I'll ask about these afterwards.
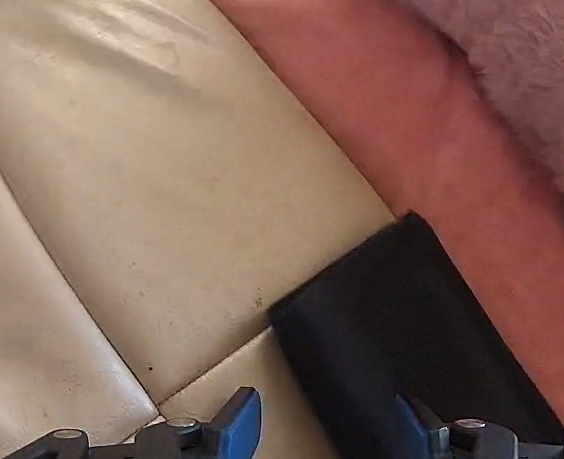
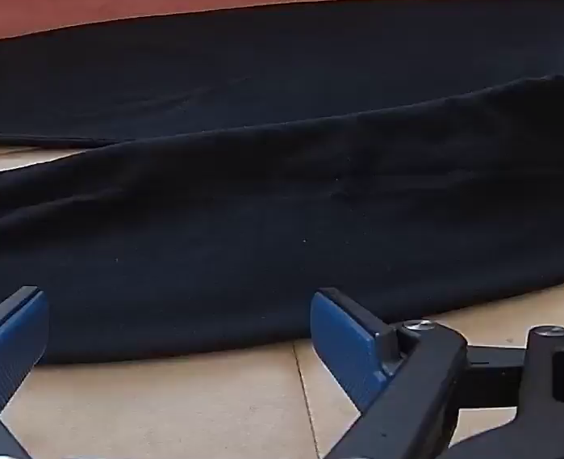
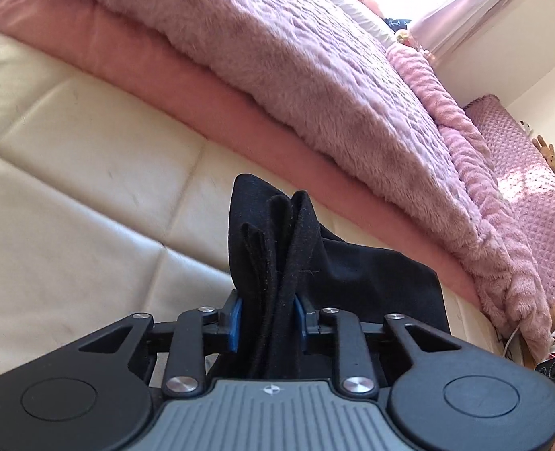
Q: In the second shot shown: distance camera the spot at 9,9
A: 56.0 cm
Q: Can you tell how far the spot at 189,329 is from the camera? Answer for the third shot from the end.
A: 21.7 cm
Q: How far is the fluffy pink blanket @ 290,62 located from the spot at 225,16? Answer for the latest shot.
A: 11.2 cm
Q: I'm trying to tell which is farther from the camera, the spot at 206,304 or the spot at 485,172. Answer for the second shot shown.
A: The spot at 485,172
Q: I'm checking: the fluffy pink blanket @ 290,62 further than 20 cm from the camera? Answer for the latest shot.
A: Yes
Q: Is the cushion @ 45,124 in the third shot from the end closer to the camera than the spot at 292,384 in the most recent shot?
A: No
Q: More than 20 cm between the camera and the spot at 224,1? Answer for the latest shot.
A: Yes
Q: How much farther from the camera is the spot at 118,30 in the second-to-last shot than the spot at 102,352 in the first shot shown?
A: 34.7 cm
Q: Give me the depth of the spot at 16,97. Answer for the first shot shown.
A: 23.3 cm
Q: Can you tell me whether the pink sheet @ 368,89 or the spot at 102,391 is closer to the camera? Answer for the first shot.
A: The spot at 102,391
